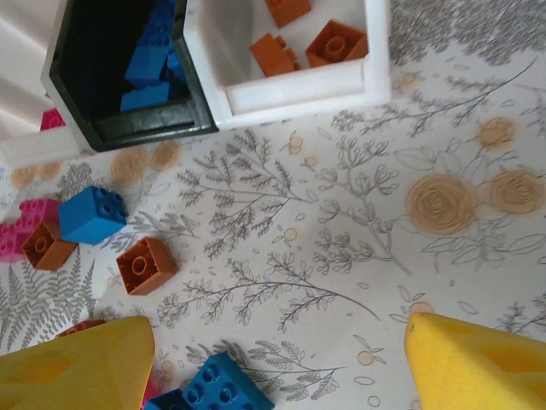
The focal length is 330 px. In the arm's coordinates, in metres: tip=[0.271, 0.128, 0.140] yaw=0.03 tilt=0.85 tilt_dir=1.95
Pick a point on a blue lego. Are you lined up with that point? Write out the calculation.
Blue lego: pixel (217, 389)
Going straight down, the gripper lands at: (352, 326)
Error right in the image ≈ -0.081 m
Error up in the image ≈ -0.035 m
Image right, in the arm's axes = (cos(yaw), sin(yaw)) = (cos(0.03), sin(0.03)) = (1.000, 0.030)
Image up, in the arm's axes = (-sin(yaw), cos(yaw)) = (-0.030, 1.000)
Move = error right · image right + error up · image up = -0.081 · (1.000, 0.030) + (-0.035) · (-0.030, 1.000) = (-0.080, -0.037) m
Goal = tip + move = (0.271, 0.128) + (-0.080, -0.037) = (0.191, 0.091) m
Distance to move = √((-0.080)² + (-0.037)²) = 0.088 m
Lined up (within 0.02 m)? 0.088 ≥ 0.02, so no
